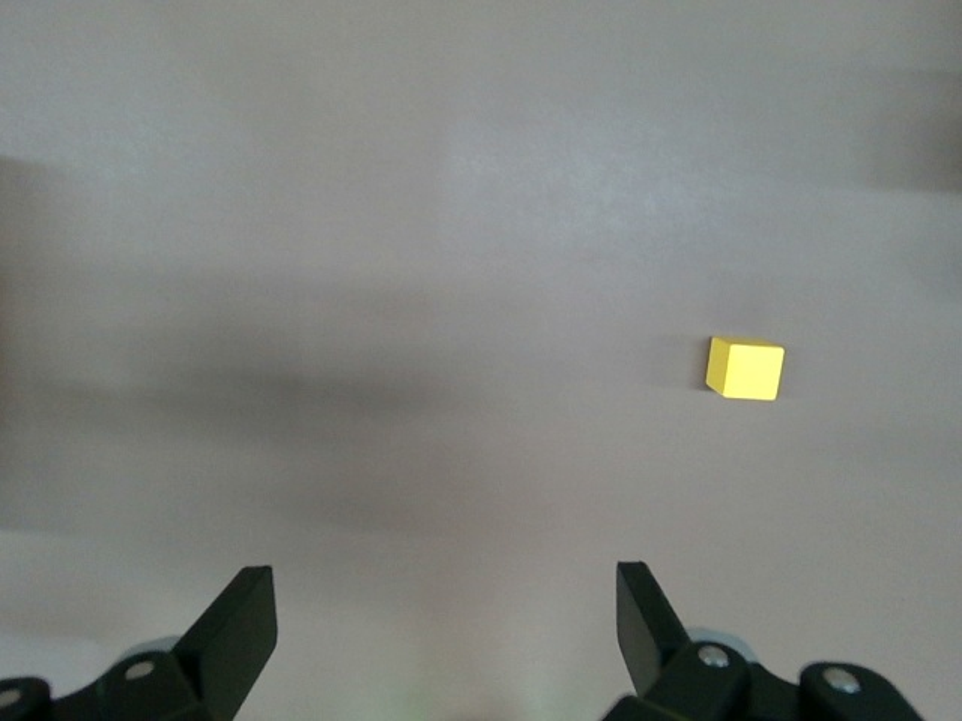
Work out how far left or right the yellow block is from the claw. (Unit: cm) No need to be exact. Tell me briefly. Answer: It comes to 25 cm right.
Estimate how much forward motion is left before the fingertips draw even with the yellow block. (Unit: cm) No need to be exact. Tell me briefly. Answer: It's 37 cm.
